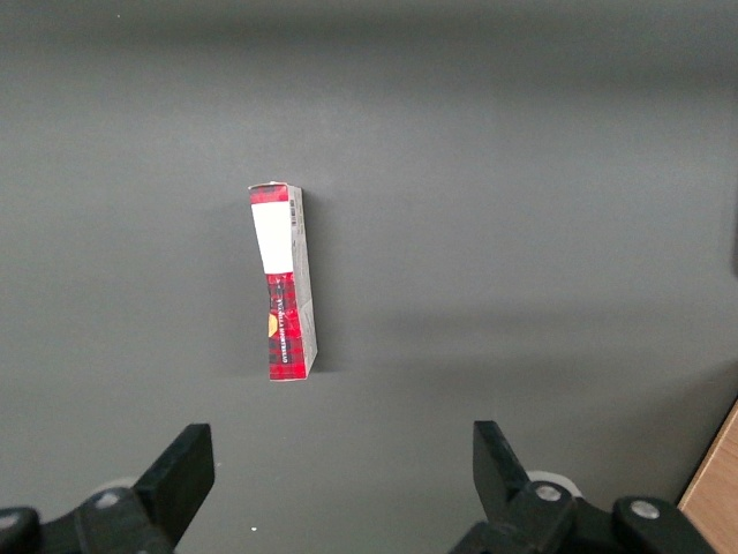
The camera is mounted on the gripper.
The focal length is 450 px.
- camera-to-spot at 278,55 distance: 490 mm
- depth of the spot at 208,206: 520 mm
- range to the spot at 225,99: 498 mm
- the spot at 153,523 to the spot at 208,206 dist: 469 mm
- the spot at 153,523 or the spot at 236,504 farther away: the spot at 236,504
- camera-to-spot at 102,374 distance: 558 mm
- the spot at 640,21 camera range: 483 mm
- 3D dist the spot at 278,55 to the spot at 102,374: 440 mm
